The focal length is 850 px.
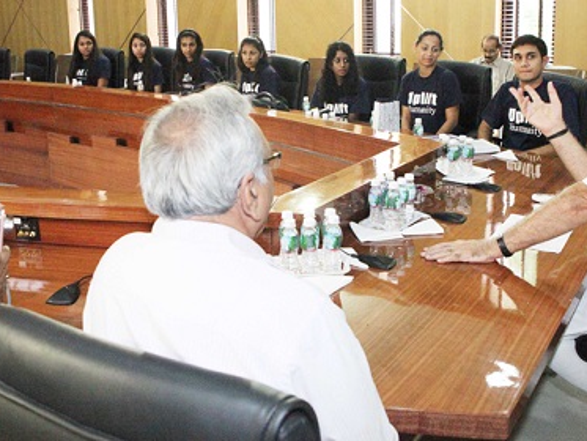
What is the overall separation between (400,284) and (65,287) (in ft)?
2.70

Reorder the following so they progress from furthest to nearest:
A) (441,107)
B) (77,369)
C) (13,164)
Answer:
1. (13,164)
2. (441,107)
3. (77,369)

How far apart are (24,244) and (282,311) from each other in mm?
1656

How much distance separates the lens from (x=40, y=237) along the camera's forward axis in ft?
8.22

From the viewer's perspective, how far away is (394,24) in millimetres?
7594

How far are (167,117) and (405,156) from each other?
184 centimetres

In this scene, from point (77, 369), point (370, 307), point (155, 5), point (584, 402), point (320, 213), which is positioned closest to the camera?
point (77, 369)

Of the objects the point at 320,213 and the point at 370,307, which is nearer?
the point at 370,307

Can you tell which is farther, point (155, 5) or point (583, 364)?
point (155, 5)

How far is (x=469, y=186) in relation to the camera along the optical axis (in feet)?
10.2

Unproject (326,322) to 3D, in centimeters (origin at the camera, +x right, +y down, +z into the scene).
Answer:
(4, 13, 107)

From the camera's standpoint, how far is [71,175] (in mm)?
5705

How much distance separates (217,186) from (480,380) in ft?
2.16

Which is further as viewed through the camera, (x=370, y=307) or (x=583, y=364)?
(x=583, y=364)

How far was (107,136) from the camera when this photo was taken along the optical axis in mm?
5445

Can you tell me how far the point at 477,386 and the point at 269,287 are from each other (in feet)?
1.99

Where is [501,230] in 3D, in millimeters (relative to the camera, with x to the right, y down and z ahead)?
(577, 28, 2362)

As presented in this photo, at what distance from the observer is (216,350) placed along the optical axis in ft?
3.49

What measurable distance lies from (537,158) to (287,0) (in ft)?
15.8

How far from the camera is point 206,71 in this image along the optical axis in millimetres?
6589

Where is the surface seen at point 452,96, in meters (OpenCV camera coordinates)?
(0.91, -0.71, 4.88)

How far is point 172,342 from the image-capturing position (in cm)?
109

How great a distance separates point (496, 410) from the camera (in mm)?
1429
